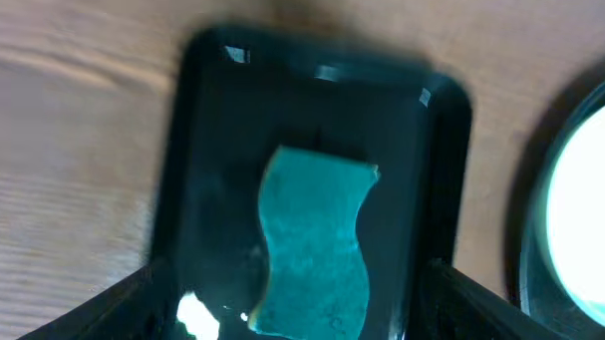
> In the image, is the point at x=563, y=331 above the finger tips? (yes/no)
No.
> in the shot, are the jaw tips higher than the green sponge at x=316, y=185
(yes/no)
No.
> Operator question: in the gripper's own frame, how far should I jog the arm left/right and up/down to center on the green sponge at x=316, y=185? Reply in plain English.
The alignment correction needed for the green sponge at x=316, y=185 in the gripper's frame is 1.0 cm right and 2.8 cm down.
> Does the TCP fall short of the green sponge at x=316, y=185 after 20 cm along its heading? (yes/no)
no
